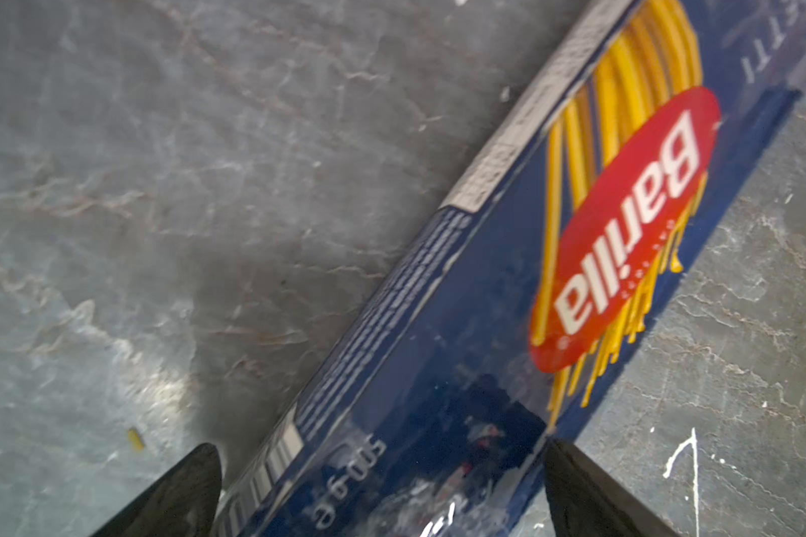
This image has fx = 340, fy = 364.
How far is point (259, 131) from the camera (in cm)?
10.1
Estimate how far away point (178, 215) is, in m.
0.098
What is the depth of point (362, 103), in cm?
10.7
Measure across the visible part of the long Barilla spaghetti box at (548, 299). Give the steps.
True span ~ 7.4 cm
Edge pixels: (434, 216), (629, 359)
Span in the image = sqrt((629 - 434)**2 + (359 - 216)**2) = 242 px
